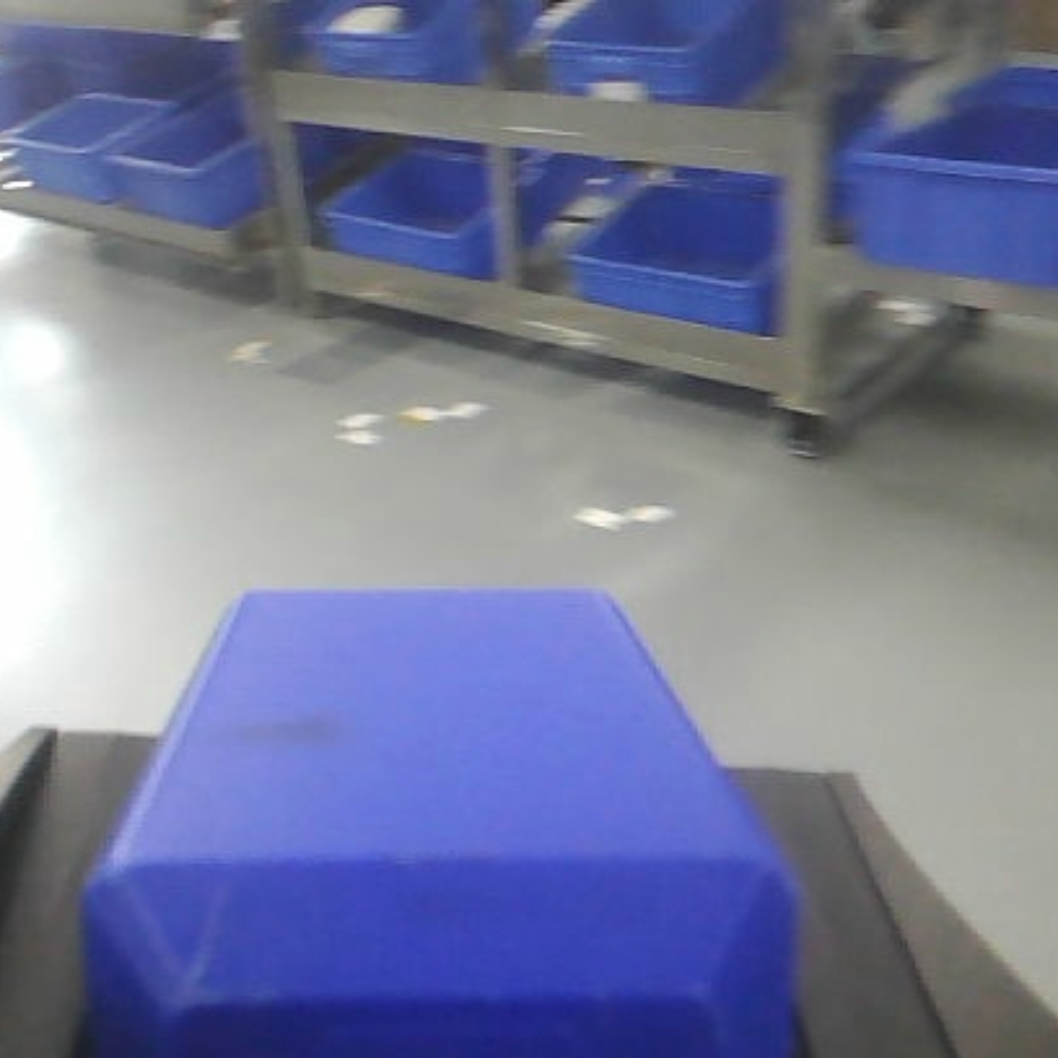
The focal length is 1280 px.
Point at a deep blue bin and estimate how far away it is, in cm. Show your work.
Location: (442, 908)
Edge pixels: (86, 917), (792, 917)
Size in the image = 792 − 86 = 706 px
Physical size ≈ 4.3 cm
Distance from the camera = focal length × physical size ÷ size in the image = 1280 × 4.3 ÷ 706 = 7.8 cm
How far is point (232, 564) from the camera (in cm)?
219.1
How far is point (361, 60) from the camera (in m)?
2.57
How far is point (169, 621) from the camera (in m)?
2.06
